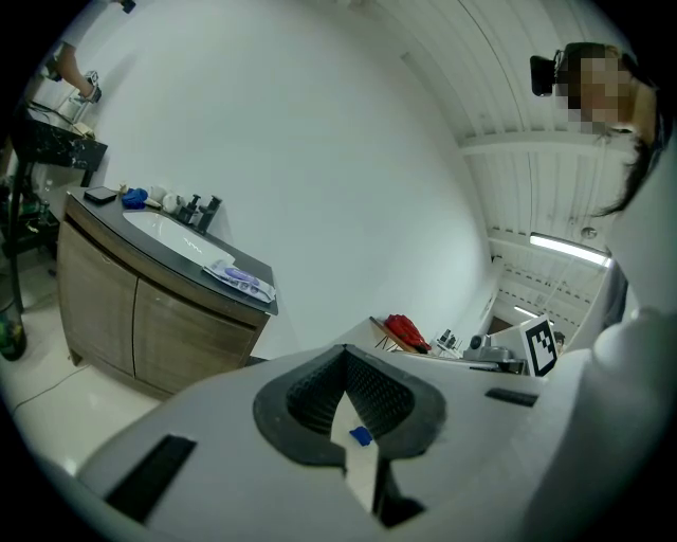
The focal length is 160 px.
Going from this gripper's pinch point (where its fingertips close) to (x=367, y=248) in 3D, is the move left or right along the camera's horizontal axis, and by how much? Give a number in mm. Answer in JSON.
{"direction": "right", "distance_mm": 192}

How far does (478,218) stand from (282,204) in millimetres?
2578

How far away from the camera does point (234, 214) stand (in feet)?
2.294

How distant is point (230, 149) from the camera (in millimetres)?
583

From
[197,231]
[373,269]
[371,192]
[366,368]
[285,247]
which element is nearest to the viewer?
[366,368]

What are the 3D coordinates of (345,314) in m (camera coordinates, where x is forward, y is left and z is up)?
(1.215, -0.046, -0.352)

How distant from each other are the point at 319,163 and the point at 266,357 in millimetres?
1329

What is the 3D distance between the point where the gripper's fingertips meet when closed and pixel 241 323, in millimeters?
429

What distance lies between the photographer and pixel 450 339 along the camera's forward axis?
6.911 feet

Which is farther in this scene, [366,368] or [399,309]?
[399,309]

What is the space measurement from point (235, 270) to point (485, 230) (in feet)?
10.546

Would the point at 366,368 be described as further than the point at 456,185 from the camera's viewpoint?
No

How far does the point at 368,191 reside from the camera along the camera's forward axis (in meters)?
0.985

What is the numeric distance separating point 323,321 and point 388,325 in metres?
0.572

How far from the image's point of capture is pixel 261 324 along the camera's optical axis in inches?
17.11

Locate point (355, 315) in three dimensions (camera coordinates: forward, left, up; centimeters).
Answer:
(126.6, -13.5, -37.7)

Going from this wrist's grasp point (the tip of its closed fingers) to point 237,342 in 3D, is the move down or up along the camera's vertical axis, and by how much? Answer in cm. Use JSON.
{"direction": "down", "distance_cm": 17.0}

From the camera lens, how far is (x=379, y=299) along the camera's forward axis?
132.9 cm

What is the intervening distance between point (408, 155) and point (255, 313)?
1426 millimetres

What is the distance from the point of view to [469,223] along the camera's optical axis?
1716 mm

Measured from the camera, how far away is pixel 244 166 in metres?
0.646

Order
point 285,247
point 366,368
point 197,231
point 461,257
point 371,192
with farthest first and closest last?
point 461,257, point 371,192, point 285,247, point 197,231, point 366,368

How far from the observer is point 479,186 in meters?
1.614

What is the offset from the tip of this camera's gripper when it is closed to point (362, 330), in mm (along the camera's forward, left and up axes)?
(1254, -196, -492)

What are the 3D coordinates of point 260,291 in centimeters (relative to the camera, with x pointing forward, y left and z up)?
(45.2, 23.8, -6.6)

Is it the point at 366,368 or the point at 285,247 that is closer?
the point at 366,368

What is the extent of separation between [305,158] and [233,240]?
0.587m
